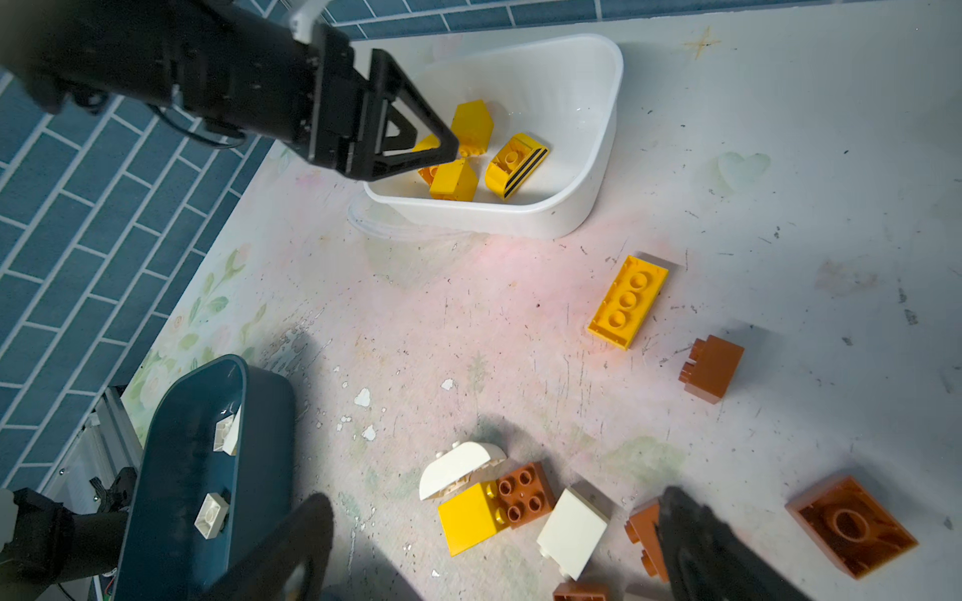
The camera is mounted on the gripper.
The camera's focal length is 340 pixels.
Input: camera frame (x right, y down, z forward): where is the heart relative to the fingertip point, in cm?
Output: [19.7, -15.6, 17.1]
